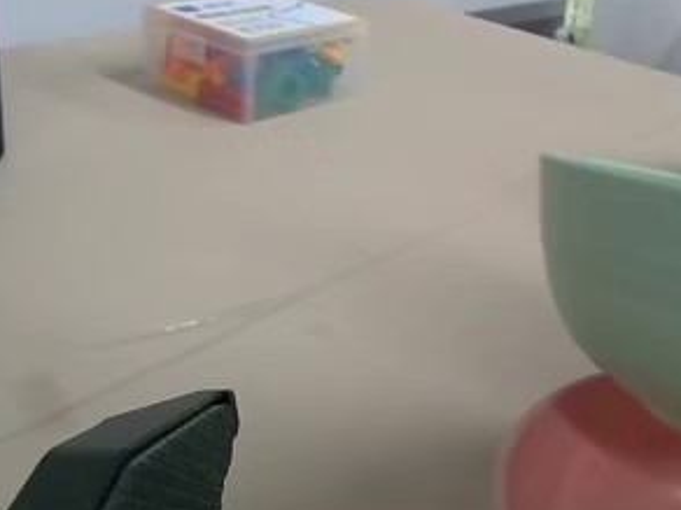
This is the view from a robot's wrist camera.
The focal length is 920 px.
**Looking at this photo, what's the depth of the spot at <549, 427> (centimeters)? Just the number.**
25.6

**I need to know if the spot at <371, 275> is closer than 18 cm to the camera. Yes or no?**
No

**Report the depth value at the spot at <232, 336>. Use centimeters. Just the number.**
38.5

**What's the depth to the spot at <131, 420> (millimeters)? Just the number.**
88

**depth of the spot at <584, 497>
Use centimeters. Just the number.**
26.3

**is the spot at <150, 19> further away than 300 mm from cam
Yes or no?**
Yes

